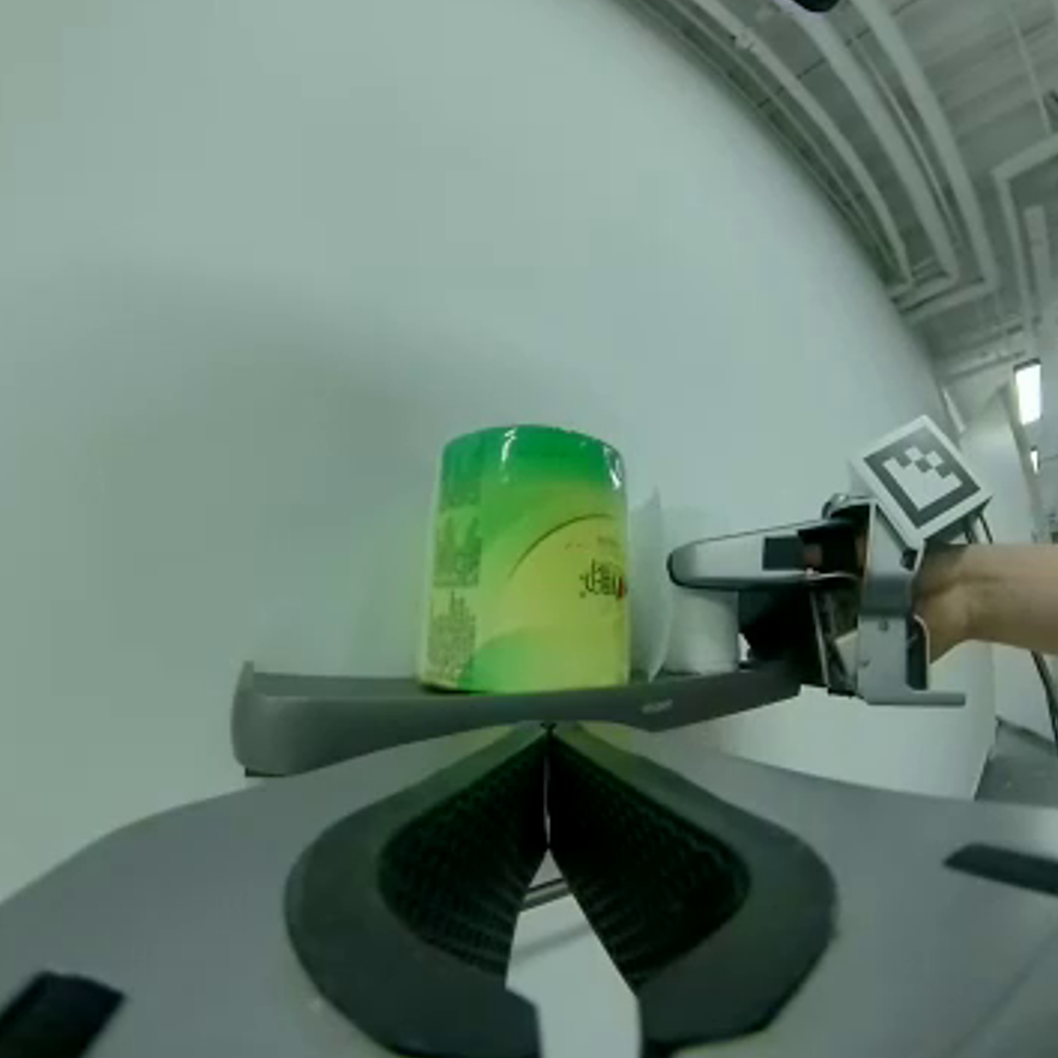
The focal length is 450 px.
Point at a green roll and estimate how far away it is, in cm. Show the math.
Location: (530, 503)
Edge pixels: (431, 560), (626, 560)
Apparent size = 626 - 431 = 195 px
Physical size ≈ 7.8 cm
Distance from the camera = focal length * physical size / apparent size = 450 * 7.8 / 195 = 18.0 cm
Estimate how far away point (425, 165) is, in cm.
28.7
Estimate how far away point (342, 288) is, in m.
0.231
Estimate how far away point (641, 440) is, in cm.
34.7
